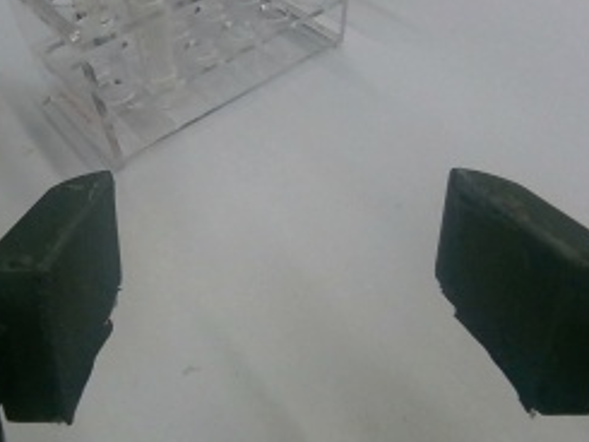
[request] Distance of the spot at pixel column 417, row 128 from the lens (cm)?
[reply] I'd estimate 26.7 centimetres.
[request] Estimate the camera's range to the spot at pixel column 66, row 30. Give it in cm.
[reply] Looks like 20.0 centimetres.
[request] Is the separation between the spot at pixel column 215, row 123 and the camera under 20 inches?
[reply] Yes
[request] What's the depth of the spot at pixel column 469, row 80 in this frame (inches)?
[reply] 11.4 inches from the camera.
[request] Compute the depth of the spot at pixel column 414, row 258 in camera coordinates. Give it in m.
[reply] Estimated at 0.219 metres.
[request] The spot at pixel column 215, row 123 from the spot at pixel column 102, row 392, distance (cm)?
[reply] Just about 14.3 centimetres.
